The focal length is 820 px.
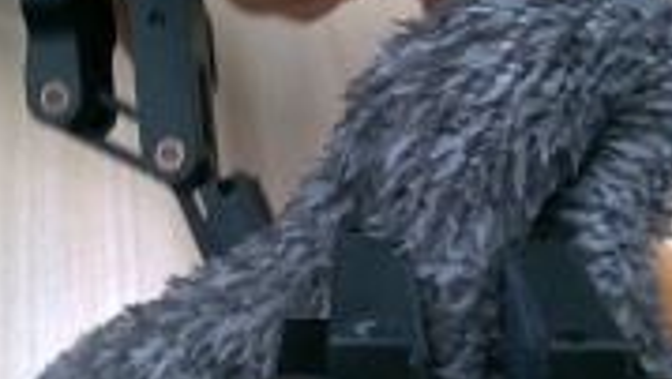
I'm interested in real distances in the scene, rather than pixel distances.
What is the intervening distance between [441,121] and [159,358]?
0.04 metres

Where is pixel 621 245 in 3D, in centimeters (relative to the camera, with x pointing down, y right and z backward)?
(0.6, 3.2, -8.9)

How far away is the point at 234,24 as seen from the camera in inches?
12.72

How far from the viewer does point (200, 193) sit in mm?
144

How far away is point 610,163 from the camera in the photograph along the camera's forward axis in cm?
9.0

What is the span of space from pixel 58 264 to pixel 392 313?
0.20 metres

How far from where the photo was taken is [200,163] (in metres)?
0.14

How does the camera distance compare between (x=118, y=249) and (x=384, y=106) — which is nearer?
(x=384, y=106)

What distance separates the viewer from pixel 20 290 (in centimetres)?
24.9

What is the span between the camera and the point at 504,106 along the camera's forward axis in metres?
0.09

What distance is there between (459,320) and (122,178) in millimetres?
211

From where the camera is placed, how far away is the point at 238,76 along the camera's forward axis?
30.5 centimetres

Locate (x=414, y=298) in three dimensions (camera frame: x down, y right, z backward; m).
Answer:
(0.011, 0.008, -0.080)

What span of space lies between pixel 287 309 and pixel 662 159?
0.149 ft

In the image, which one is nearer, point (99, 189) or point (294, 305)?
point (294, 305)

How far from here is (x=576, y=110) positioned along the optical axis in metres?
0.09

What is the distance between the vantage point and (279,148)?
284mm

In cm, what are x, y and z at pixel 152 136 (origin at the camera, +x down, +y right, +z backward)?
(-0.9, -3.1, -14.2)

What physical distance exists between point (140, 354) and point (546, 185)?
0.163 ft

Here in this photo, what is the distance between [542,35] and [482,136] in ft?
0.04
